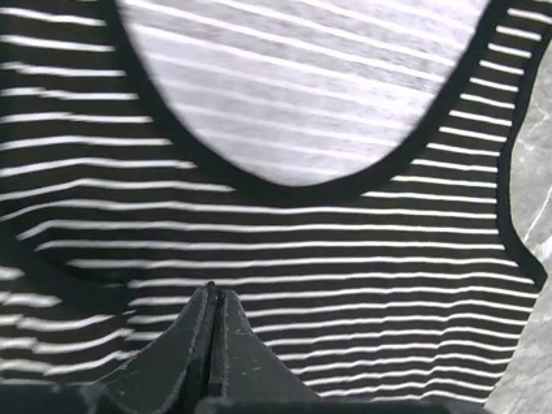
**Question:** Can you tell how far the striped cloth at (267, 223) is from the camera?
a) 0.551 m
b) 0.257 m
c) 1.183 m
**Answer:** b

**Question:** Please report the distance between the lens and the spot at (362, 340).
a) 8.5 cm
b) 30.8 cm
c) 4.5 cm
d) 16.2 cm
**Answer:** b

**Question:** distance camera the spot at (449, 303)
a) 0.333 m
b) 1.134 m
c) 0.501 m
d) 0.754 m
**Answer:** a

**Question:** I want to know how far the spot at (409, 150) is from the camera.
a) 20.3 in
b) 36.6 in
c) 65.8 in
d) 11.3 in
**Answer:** d

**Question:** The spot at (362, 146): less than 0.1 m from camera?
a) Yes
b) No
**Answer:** b

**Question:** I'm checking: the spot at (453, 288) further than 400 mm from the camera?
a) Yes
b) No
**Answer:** b

